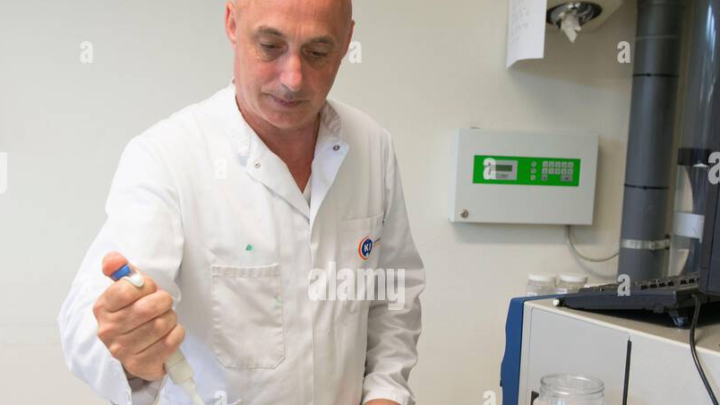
How far does the pipette lie from the point of view of this shot (metres)? A rough figure will do.
1.1 meters.
The white electrical box at (524, 177) closer than 4.1 meters to the lens? Yes or no?
Yes.
Depth reading at the paper on wall at (530, 7) (metres)? A rough figure will do.
2.0 meters.
Range to the spot at pixel (153, 32) (metres)? A rough figure will do.
1.9 meters.
Which of these two is further from the camera: the spot at pixel (647, 81), the spot at pixel (248, 166)?
The spot at pixel (647, 81).
What's the as-the-crow-flies distance from the paper on wall at (530, 7) to the pipette at (189, 387) (metres)? A rough figure will do.
1.2 meters.
Guess how far the spot at pixel (307, 291) is from the lens. (Unit: metres) A rough figure will do.
1.4 meters.
